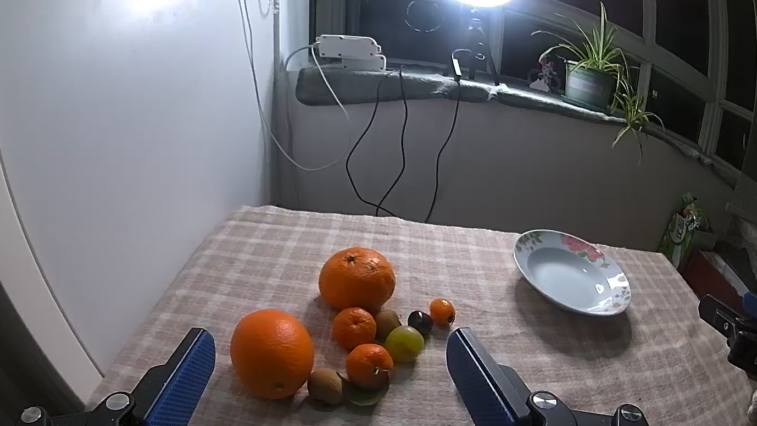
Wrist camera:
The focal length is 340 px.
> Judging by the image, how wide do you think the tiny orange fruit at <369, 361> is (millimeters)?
37 millimeters
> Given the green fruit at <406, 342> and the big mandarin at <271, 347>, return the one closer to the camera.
The big mandarin
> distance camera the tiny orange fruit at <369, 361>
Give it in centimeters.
24.1 centimeters
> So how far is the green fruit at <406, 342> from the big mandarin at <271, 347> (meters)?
0.113 meters
